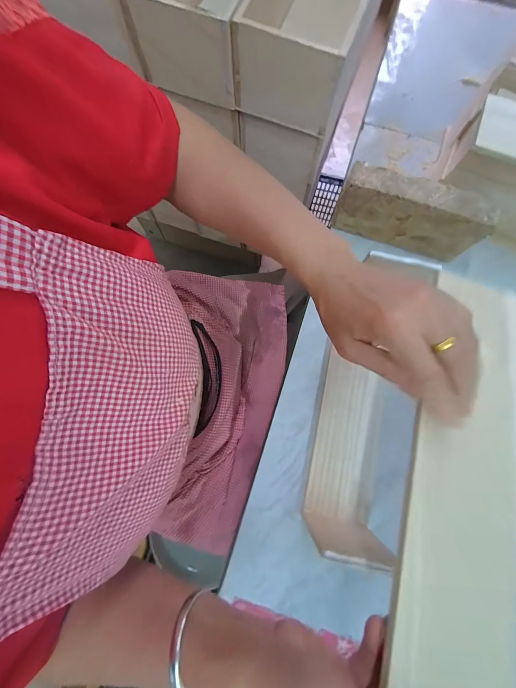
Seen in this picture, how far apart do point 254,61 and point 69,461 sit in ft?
1.43

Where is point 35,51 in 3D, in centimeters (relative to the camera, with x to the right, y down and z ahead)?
(-11.6, -15.2, 14.5)

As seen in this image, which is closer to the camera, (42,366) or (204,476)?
(42,366)

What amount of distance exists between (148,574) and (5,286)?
0.27m

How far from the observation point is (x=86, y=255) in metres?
0.17

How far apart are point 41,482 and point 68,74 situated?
0.769ft

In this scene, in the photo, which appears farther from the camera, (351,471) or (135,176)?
(351,471)

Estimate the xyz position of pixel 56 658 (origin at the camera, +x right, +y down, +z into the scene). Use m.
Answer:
(-0.163, 0.254, 0.226)

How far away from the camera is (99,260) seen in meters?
0.18

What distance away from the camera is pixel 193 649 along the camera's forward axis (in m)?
0.21

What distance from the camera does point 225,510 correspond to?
0.45 metres

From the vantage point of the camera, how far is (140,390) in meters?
0.20

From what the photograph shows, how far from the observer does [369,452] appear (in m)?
0.40

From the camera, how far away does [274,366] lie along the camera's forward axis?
0.62m

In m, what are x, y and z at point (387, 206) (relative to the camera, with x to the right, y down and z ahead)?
(0.182, -0.194, 0.395)

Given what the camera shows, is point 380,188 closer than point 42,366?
No

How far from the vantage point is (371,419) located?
415 mm

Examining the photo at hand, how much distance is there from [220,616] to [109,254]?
28.7cm

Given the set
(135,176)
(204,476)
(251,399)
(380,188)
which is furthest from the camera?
(251,399)

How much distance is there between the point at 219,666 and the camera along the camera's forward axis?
0.19m

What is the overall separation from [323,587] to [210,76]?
663 millimetres

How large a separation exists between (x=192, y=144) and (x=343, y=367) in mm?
337

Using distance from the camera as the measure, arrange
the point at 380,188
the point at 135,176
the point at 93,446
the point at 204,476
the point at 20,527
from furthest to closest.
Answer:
1. the point at 204,476
2. the point at 380,188
3. the point at 135,176
4. the point at 93,446
5. the point at 20,527
